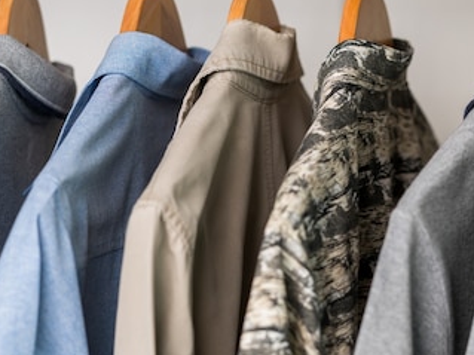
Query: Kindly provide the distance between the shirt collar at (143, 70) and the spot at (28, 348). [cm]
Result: 21.6 cm
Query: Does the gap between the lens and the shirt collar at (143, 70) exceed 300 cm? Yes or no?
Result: No
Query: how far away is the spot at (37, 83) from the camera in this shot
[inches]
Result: 49.3 in
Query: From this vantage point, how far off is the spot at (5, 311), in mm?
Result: 1084 mm
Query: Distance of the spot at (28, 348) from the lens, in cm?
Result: 108.9 cm
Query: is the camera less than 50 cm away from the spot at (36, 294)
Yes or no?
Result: No
